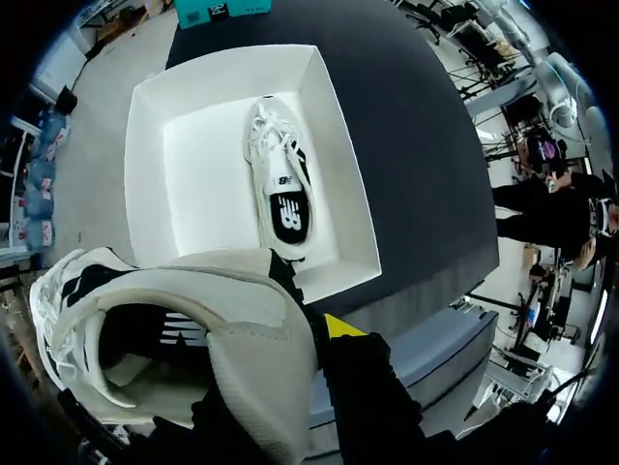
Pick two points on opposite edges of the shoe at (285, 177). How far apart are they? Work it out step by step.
Actual size ≈ 7.7 cm
Opposite edges: (254, 183), (307, 174)
Size in the image = √((307 - 254)² + (183 - 174)²) = 54 px
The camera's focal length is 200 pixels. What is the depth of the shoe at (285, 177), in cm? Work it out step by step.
Distance = focal length · actual size / size in the image = 200 · 7.7 / 54 = 28.5 cm
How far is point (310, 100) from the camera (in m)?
0.318
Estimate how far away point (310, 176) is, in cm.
37.4
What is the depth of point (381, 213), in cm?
41.0
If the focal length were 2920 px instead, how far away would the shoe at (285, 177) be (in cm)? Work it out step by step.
Distance = focal length · actual size / size in the image = 2920 · 7.7 / 54 = 416.4 cm
